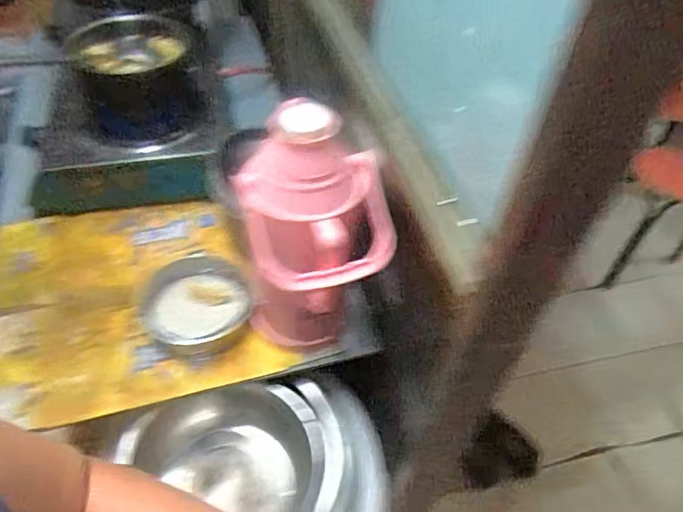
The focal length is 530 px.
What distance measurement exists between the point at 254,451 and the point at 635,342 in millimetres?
1500

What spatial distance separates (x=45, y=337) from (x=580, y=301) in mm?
1714

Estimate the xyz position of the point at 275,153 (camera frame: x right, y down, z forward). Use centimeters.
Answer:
(-7.4, -11.4, 58.8)

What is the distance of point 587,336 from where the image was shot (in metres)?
1.805

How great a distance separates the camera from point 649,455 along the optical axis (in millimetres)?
1592

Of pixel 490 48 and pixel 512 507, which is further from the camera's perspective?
pixel 512 507

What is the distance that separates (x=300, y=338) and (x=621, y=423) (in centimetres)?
131.9

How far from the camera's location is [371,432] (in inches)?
38.05

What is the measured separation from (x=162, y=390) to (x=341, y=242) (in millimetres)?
359

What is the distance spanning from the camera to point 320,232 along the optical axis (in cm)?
61.0

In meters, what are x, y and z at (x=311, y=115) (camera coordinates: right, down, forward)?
(-0.033, -0.157, 0.592)

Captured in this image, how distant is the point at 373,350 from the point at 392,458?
26.4 cm

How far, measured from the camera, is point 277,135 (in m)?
0.580

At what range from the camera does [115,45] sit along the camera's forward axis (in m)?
0.923

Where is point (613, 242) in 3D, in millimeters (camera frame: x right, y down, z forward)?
(956, -46, 1863)

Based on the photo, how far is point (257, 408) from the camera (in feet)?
2.598

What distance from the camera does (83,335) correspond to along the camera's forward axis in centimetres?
80.6

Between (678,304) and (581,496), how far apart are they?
84.7 cm

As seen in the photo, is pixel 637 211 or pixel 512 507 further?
pixel 637 211

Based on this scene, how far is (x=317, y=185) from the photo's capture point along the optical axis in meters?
0.599

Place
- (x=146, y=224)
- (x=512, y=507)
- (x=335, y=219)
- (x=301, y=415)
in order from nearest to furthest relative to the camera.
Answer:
1. (x=335, y=219)
2. (x=301, y=415)
3. (x=146, y=224)
4. (x=512, y=507)

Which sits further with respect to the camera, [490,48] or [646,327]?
[646,327]

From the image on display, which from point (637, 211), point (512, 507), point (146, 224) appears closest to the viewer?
point (146, 224)
